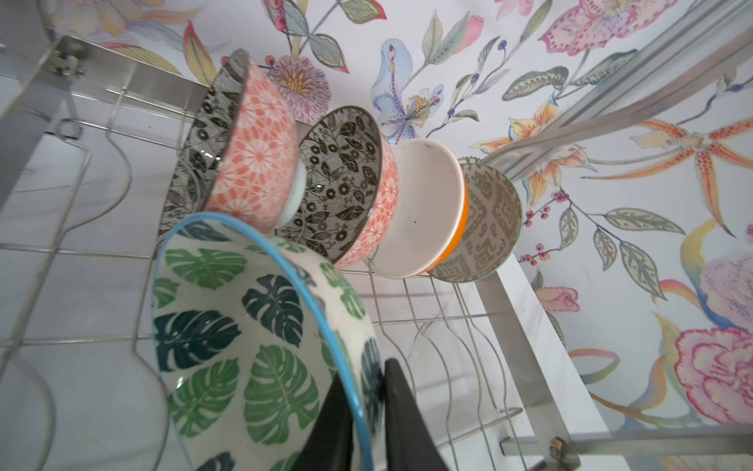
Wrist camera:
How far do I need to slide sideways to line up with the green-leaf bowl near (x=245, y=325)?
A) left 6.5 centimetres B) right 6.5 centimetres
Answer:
A
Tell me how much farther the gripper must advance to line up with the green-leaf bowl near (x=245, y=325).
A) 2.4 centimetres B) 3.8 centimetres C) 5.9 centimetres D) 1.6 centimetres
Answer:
B
